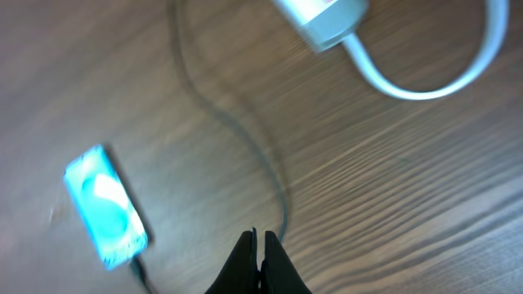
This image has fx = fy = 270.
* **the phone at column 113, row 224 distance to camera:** 335mm
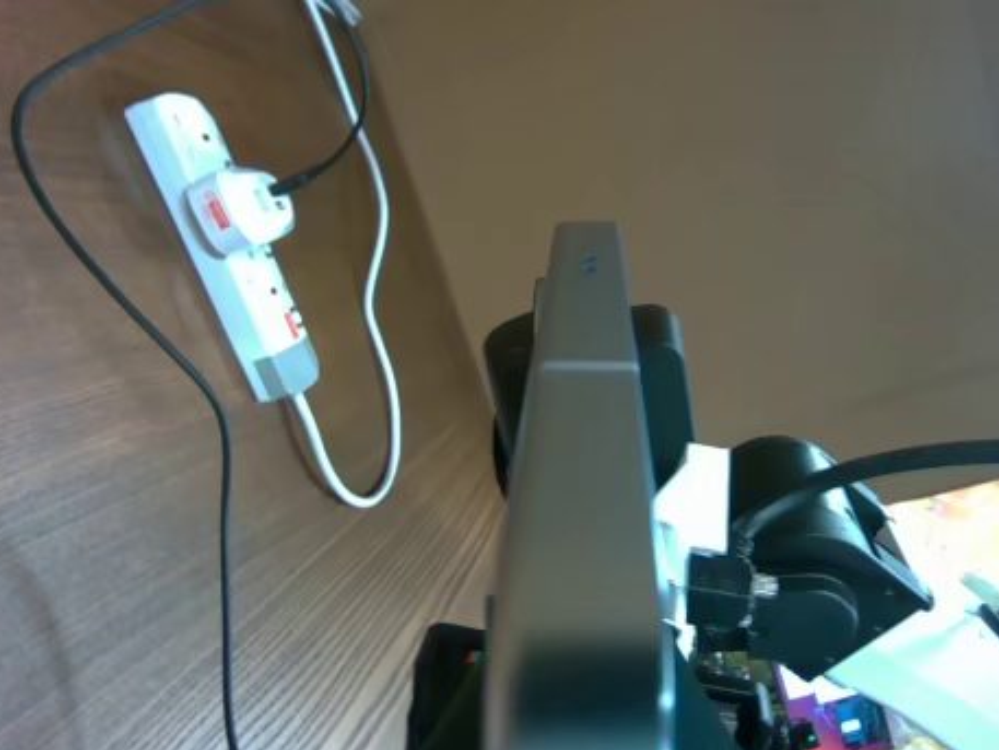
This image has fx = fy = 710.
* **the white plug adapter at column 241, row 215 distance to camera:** 429mm
